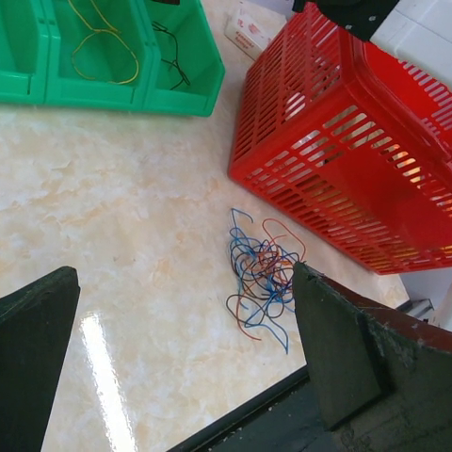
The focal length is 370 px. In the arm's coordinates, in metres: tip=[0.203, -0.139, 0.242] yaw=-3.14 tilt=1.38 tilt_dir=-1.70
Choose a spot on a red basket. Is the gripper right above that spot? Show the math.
Red basket: at (352, 141)
Going straight down, the gripper lands at: (38, 347)
Gap right in the image ≈ 0.259 m
Gap up in the image ≈ 0.222 m
Image right, in the arm's axes = (cos(yaw), sin(yaw)) = (cos(-3.14), sin(-3.14)) = (-1.000, -0.002)
Image up, in the arm's axes = (-sin(yaw), cos(yaw)) = (0.002, -1.000)
Move = gap right × image right + gap up × image up = 0.259 × (-1.000, -0.002) + 0.222 × (0.002, -1.000) = (-0.259, -0.223) m
Target = tip + move = (0.203, -0.139) + (-0.259, -0.223) = (-0.056, -0.362) m
Length of the move = √((-0.259)² + (-0.223)²) = 0.342 m
Lined up (within 0.02 m)? 0.342 ≥ 0.02, so no
